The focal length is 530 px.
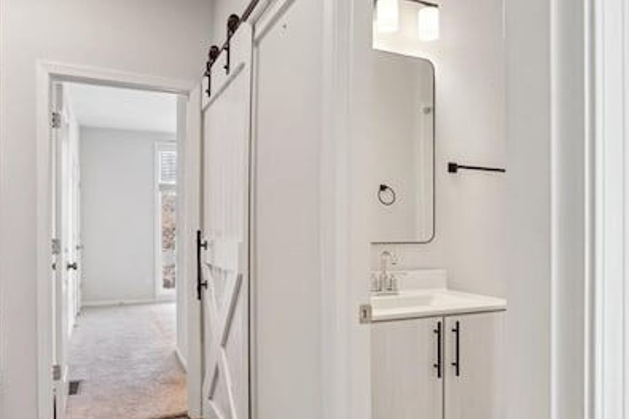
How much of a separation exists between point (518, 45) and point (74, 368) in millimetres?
4901

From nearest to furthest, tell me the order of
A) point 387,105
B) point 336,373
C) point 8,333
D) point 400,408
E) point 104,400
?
point 336,373 < point 400,408 < point 387,105 < point 8,333 < point 104,400

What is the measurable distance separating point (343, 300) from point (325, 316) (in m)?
0.08

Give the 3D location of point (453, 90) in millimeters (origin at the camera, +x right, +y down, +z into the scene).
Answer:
(708, -604, 2678)

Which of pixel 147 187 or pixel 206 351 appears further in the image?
pixel 147 187

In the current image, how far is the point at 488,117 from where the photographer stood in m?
2.74

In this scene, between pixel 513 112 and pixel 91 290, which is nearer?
pixel 513 112

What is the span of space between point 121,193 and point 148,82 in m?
5.54

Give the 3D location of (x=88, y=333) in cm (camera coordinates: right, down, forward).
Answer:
(-245, 137, 614)

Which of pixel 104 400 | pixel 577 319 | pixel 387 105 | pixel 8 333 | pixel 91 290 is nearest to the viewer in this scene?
pixel 577 319

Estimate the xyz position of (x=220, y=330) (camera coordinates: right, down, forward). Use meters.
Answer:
(-0.48, 0.63, 2.81)

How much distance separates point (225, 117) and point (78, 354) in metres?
3.42

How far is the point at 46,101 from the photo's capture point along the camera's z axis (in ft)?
10.7

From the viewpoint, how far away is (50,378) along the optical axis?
3.15 m

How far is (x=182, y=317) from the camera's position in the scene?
4575mm

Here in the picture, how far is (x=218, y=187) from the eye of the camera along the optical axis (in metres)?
2.99

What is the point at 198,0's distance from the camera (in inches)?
141

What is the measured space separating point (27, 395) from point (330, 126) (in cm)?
254

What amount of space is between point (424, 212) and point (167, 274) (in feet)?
23.5

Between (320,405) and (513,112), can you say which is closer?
(513,112)

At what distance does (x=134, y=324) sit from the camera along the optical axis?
6.73 meters

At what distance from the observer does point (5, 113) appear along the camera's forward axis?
10.4ft

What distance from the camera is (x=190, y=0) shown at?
11.7 ft
